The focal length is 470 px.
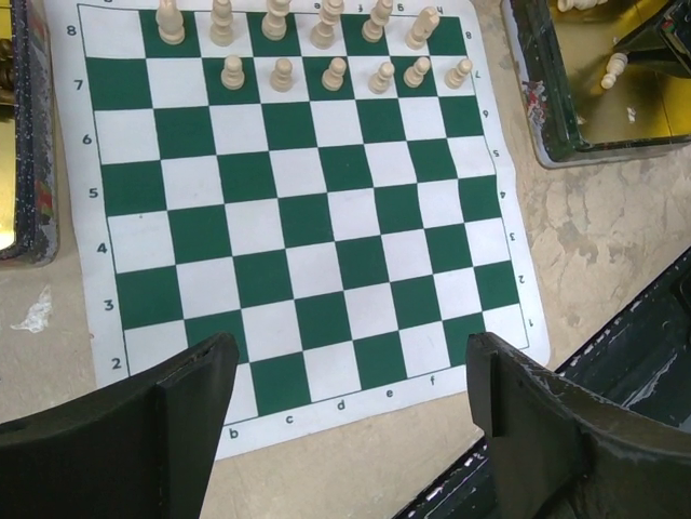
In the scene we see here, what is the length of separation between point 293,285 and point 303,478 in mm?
132

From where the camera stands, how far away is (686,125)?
42.5cm

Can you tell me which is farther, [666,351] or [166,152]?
[666,351]

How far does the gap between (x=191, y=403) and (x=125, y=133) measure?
26.6 cm

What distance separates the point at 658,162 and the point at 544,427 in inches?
18.55

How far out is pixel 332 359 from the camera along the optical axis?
13.16 inches

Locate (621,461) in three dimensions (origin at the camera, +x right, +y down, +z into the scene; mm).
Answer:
(36, 26, 57)

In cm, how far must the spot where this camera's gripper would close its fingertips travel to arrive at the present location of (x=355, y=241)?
20.7

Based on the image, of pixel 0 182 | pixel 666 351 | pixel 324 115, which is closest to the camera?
pixel 0 182

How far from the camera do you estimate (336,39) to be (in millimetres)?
373

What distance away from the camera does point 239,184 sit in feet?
1.103

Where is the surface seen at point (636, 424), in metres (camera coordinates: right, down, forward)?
(0.049, 0.028, 0.074)

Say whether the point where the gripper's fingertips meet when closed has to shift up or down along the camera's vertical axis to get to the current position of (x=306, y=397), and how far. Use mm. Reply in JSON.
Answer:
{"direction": "down", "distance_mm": 70}

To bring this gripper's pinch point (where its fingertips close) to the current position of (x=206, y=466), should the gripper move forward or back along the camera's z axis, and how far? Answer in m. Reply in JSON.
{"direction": "back", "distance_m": 0.024}

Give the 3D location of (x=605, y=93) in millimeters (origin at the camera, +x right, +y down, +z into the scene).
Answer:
(254, -162, 434)

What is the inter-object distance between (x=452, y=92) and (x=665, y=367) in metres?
0.314

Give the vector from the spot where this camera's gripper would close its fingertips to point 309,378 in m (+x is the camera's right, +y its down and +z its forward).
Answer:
(-0.029, 0.057, 0.180)

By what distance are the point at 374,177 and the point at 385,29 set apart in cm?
13.1

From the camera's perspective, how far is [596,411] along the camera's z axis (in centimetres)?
8.1

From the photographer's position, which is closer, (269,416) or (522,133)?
(269,416)

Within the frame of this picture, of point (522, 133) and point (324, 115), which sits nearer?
point (324, 115)

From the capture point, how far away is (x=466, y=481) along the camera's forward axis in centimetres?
34.3

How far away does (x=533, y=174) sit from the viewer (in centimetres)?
40.3

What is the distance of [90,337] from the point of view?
0.300m

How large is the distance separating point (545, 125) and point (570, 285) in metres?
0.141

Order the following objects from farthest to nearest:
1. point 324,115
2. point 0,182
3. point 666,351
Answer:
point 666,351 > point 324,115 > point 0,182

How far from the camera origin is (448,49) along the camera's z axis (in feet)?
1.306
